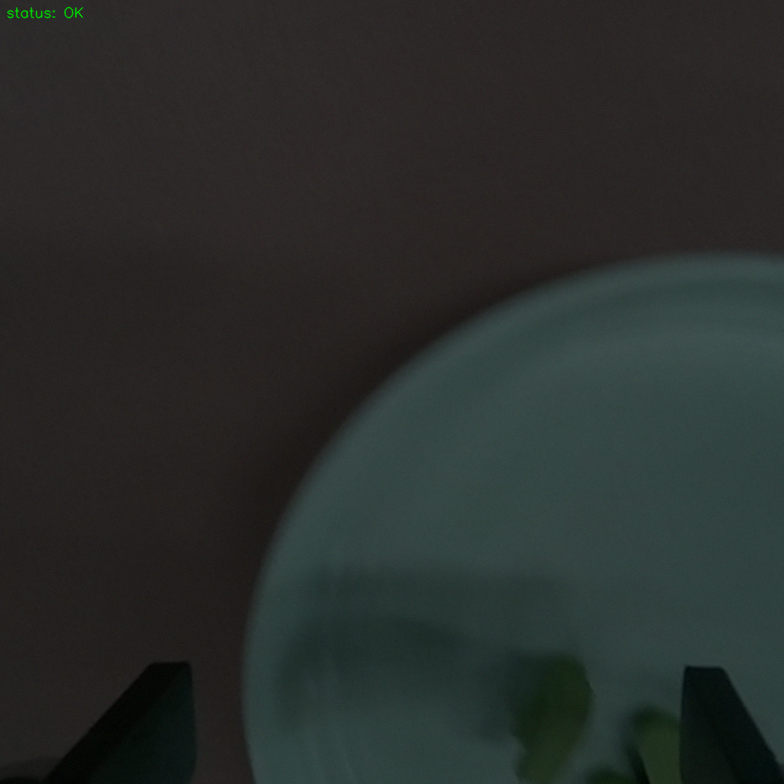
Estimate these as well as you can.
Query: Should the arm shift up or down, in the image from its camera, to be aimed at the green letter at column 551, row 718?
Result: Down
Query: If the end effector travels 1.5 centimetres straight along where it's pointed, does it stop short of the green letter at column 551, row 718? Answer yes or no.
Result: Yes
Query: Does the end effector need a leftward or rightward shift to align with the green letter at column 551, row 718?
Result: Right
